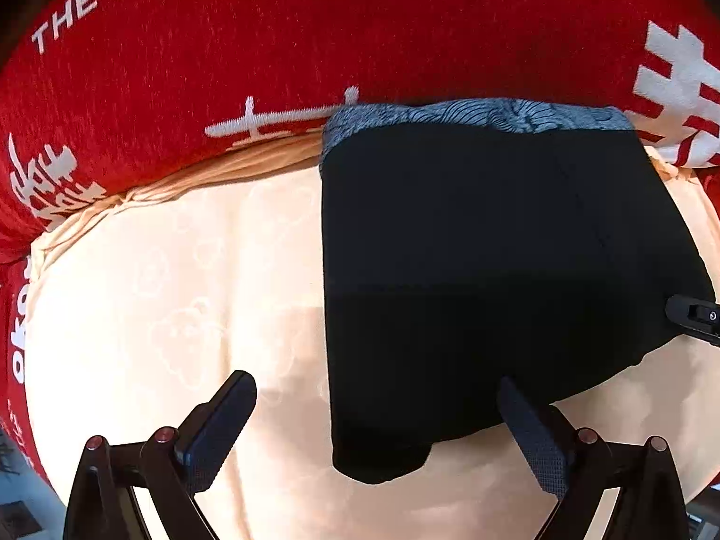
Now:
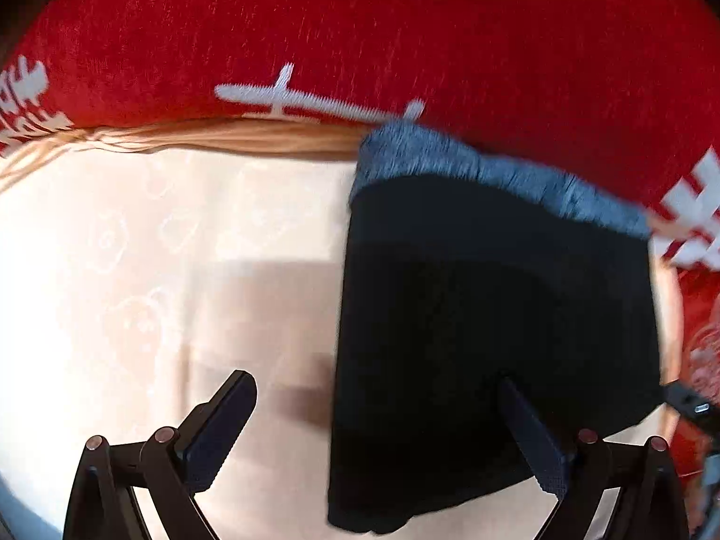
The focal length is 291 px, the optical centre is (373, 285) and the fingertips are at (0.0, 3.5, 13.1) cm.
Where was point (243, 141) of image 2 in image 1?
[245, 168]
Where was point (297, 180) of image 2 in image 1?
[294, 187]
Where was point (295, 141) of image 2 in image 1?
[284, 156]
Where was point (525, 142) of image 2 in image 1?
[457, 83]
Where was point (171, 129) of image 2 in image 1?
[185, 174]
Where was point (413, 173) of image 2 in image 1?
[350, 135]
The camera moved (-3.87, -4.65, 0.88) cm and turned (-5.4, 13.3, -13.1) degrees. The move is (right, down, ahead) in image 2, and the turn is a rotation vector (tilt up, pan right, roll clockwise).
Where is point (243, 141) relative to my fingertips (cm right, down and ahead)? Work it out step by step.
Match in image 1: (245, 168)
Lens distortion: noticeable, but triangulation still works here
Corrected for the turn = (245, 168) rotated by (5.4, -13.3, 13.1) degrees = (186, 76)
Shift in y = 76 - 141 = -65 px
Pixels from centre = 76 - 285 = -209 px
Depth = (focal length * move down - pixels from centre * move ahead) / shift = (291 * (-4.65) - (-209) * 0.88) / (-65) = (-1353.15 - (-183.92)) / (-65) = -1169.23 / (-65) = 18.0 cm
Right of the camera: about -9.5 cm
Down from the camera: about -10.6 cm
From the fingertips = (right, down, depth) - fingertips = (-9.5, -10.6, 18.0) - (0.0, 3.5, 13.1) = (-9.5, -14.1, 4.9) cm
If I closed now, would that point be between the fingertips? no
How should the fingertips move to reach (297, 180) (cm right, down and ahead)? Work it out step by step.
Match in image 1: (294, 187)
Lens distortion: small
Corrected for the turn = (294, 187) rotated by (5.4, -13.3, 13.1) degrees = (243, 119)
Shift in y = 119 - 180 = -61 px
Pixels from centre = 119 - 285 = -166 px
Depth = (focal length * move down - pixels from centre * move ahead) / shift = (291 * (-4.65) - (-166) * 0.88) / (-61) = (-1353.15 - (-146.08)) / (-61) = -1207.07 / (-61) = 19.8 cm
Right of the camera: about -5.5 cm
Down from the camera: about -7.7 cm
From the fingertips = (right, down, depth) - fingertips = (-5.5, -7.7, 19.8) - (0.0, 3.5, 13.1) = (-5.5, -11.2, 6.7) cm
If I closed now, would that point be between the fingertips? no
